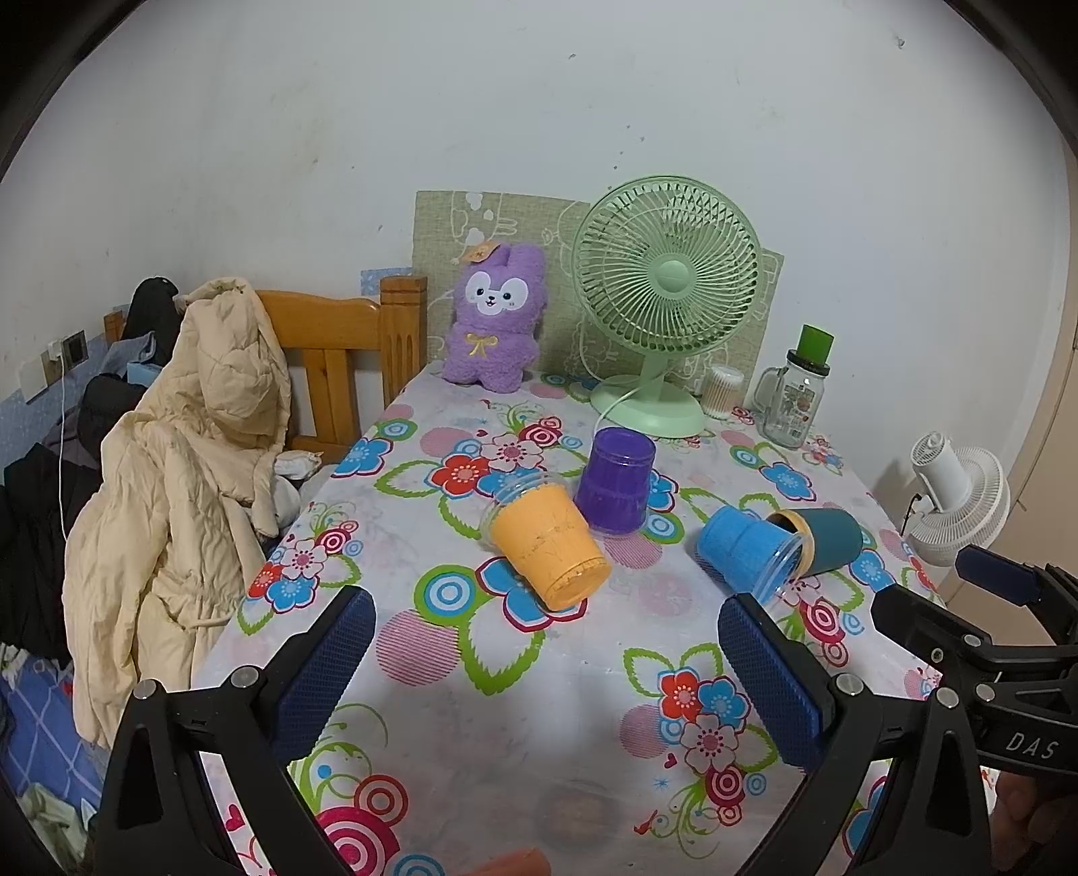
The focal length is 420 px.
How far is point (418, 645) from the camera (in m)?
0.25
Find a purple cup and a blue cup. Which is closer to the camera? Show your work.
Purple cup: at (615, 482), depth: about 33.7 cm
Blue cup: at (754, 554), depth: about 28.1 cm
Depths: 28.1 < 33.7
Answer: blue cup
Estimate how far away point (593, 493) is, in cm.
35.0
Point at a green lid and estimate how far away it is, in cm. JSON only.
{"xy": [814, 345], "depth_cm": 49.3}
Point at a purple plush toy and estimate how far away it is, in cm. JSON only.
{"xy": [499, 296], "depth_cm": 54.4}
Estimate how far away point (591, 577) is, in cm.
27.8
